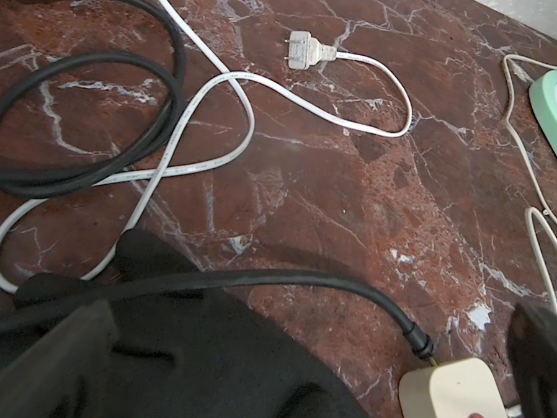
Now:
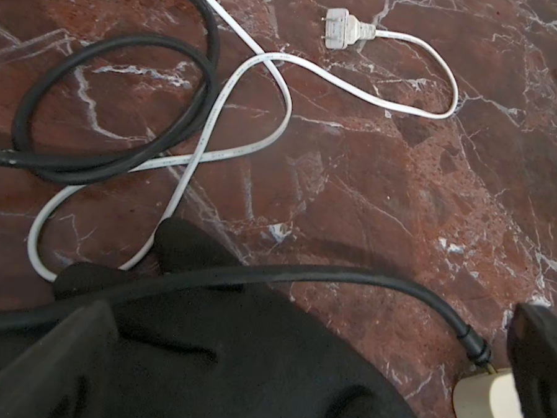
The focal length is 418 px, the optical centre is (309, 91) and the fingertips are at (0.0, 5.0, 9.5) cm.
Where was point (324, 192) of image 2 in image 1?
[283, 206]
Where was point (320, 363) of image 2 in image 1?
[275, 364]
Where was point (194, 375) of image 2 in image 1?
[154, 378]
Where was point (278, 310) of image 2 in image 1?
[237, 316]
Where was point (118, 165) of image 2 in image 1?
[82, 179]
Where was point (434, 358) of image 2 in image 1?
[382, 362]
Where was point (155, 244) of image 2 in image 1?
[117, 255]
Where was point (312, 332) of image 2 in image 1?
[269, 336]
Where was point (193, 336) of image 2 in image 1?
[152, 341]
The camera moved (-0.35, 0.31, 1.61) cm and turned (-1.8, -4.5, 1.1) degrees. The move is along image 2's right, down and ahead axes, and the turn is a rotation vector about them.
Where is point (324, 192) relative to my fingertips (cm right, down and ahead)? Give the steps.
Match in image 1: (283, 206)
Lens distortion: small
With the camera's turn undone = (283, 206) rotated by (1.8, 4.5, -1.1) degrees = (318, 192)
Disparity in x = 318 - 324 = -6 px, too small to triangulate
Depth ≈ 25.4 cm
Right of the camera ≈ 0.9 cm
Down from the camera ≈ 5.8 cm
Offset = (right, down, depth) - fingertips = (0.9, 5.8, 25.4) - (0.0, 5.0, 9.5) = (0.9, 0.8, 15.9) cm
Would the fingertips close on that exact spot? no
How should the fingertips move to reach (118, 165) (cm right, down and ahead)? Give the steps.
Match in image 1: (82, 179)
Lens distortion: small
With the camera's turn undone = (82, 179) rotated by (1.8, 4.5, -1.1) degrees = (126, 166)
Disparity in x = 126 - 118 = 8 px, too small to triangulate
Depth ≈ 20.8 cm
Right of the camera ≈ -9.5 cm
Down from the camera ≈ 3.4 cm
Offset = (right, down, depth) - fingertips = (-9.5, 3.4, 20.8) - (0.0, 5.0, 9.5) = (-9.5, -1.6, 11.3) cm
Would the fingertips close on that exact spot? no
